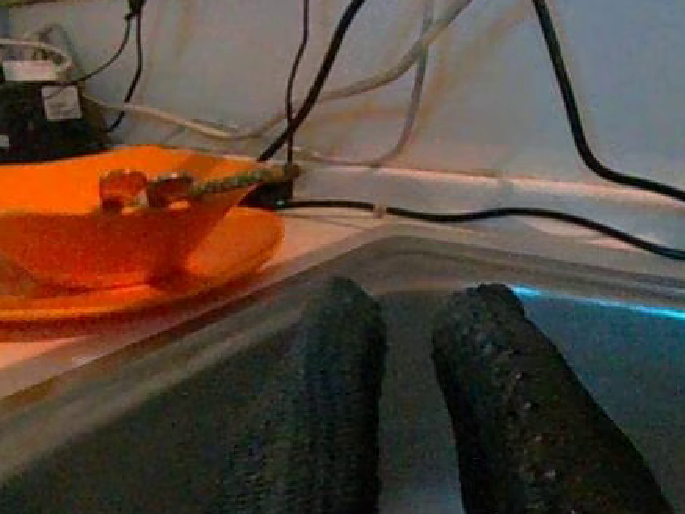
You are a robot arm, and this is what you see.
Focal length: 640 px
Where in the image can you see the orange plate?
column 83, row 278
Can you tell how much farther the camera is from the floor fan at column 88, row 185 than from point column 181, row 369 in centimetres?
I can't answer that: there isn't a floor fan in the photo.
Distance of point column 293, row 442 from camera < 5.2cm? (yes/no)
No
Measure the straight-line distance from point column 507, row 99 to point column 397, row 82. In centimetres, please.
approx 8.6cm
